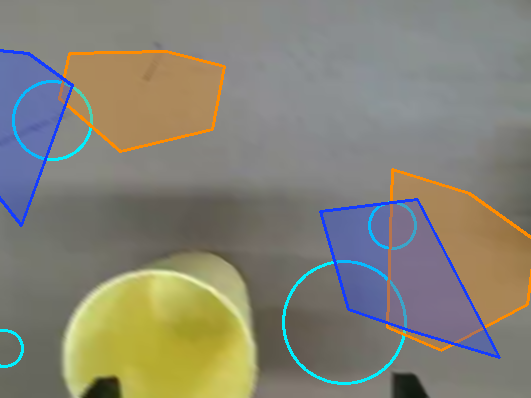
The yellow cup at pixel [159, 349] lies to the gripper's left.
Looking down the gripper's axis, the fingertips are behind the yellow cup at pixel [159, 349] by 81 millimeters.
